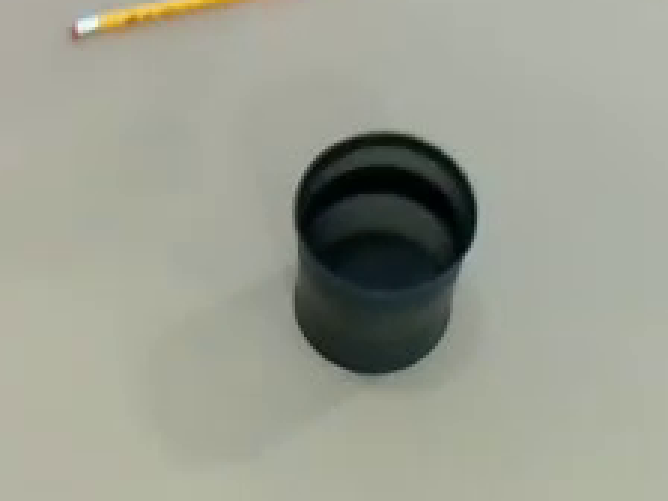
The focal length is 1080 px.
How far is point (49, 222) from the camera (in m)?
0.565
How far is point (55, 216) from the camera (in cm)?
56.7
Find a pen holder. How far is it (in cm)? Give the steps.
Position in the image: (383, 207)
Endpoints: (386, 132), (386, 371)
Size in the image = 371 − 132 = 239 px
Real size ≈ 11.9 cm
Depth = focal length × real size ÷ size in the image = 1080 × 11.9 ÷ 239 = 53.8 cm
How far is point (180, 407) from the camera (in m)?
0.534
